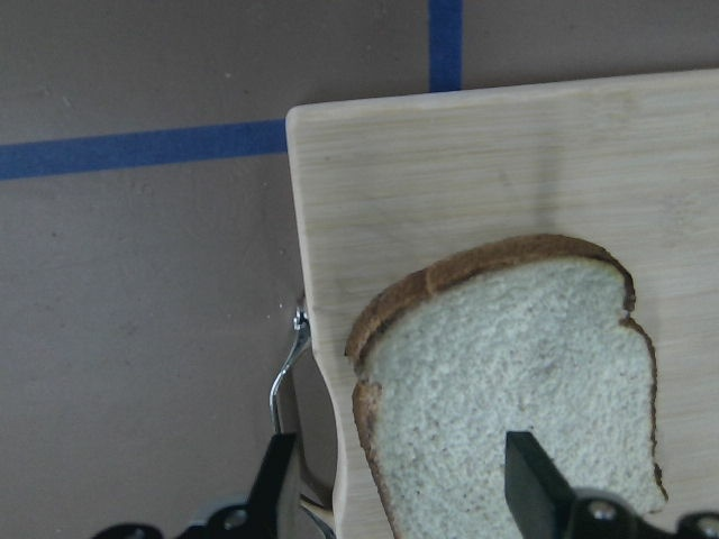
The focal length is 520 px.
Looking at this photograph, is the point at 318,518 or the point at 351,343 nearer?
the point at 351,343

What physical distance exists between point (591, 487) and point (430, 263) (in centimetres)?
11.2

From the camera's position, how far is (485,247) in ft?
0.533

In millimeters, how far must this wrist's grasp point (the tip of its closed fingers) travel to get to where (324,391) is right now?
46

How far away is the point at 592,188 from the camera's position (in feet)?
0.528

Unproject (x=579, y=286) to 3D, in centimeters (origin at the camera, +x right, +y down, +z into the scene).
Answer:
(6.7, 0.5, 16.0)

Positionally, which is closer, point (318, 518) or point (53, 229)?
point (53, 229)

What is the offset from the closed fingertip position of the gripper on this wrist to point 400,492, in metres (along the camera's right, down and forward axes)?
(0.002, 0.023, 0.029)

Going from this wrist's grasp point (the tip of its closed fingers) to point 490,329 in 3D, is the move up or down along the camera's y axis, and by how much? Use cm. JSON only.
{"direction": "up", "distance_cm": 3.9}

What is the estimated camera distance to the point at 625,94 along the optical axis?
0.496 ft

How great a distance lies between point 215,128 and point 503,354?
0.373 feet

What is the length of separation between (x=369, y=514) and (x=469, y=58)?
171 millimetres

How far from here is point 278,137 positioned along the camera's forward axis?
0.515ft

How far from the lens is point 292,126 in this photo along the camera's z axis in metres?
0.147

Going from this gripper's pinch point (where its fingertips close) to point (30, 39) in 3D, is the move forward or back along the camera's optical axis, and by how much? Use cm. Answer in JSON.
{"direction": "back", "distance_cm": 2.2}

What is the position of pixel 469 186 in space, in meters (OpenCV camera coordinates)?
(0.032, -0.025, 0.156)

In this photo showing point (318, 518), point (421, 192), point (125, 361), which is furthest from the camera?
point (318, 518)

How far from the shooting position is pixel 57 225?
159 millimetres

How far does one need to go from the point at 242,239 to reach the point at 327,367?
51 millimetres

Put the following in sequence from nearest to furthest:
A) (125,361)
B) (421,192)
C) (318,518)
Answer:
(421,192)
(125,361)
(318,518)

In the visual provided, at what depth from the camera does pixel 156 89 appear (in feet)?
0.483

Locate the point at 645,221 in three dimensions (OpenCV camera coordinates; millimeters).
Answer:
(91, -15, 168)

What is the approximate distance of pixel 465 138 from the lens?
0.492 feet

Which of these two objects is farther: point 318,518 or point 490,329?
point 318,518

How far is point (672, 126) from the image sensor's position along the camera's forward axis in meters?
0.156

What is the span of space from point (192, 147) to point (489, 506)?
0.553 ft

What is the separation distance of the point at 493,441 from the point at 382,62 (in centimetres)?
13.4
